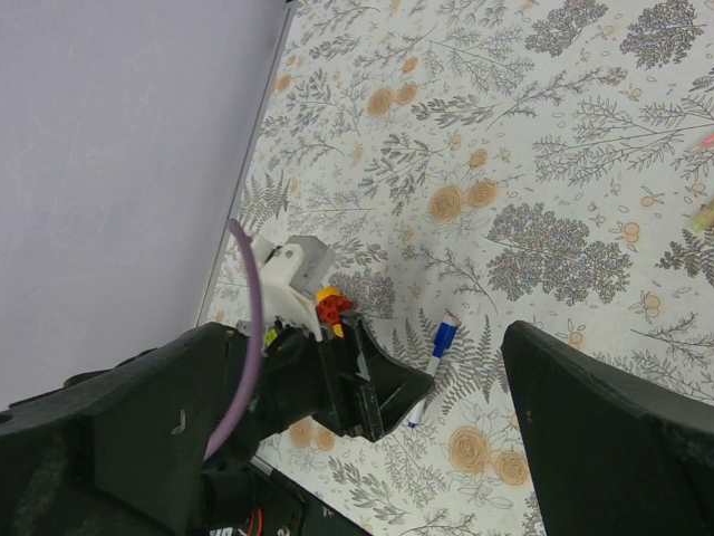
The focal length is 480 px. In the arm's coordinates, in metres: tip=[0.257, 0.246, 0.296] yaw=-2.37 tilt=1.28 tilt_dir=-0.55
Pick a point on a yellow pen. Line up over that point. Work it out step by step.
Yellow pen: at (712, 212)
Spot straight below the gripper: (616, 389)
Error right in the image ≈ 0.083 m
Error up in the image ≈ 0.116 m
Image right, in the arm's axes = (cos(yaw), sin(yaw)) = (cos(-2.37), sin(-2.37)) = (-0.717, -0.697)
Image up, in the arm's axes = (-sin(yaw), cos(yaw)) = (0.697, -0.717)
Move = error right × image right + error up × image up = 0.083 × (-0.717, -0.697) + 0.116 × (0.697, -0.717) = (0.021, -0.141) m
New position = tip + move = (0.257, 0.246) + (0.021, -0.141) = (0.278, 0.105) m
Length of the move = √(0.021² + (-0.141)²) = 0.143 m
Already lined up (within 0.02 m)? 0.143 ≥ 0.02, so no
